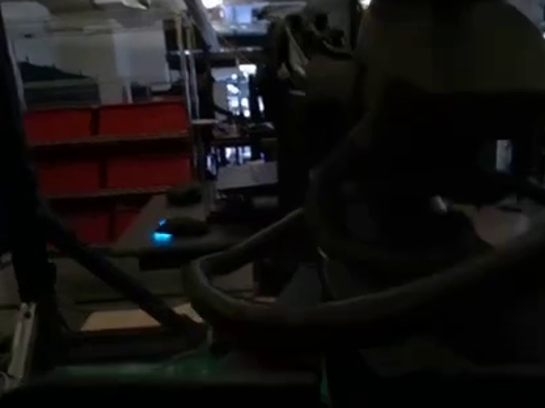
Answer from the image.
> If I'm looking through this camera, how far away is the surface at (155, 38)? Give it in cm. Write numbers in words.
Three hundred eighty-seven centimetres
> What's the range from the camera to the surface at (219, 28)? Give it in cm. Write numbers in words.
Three hundred eighty-seven centimetres
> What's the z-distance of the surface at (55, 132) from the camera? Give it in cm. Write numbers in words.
Two hundred fifty-six centimetres
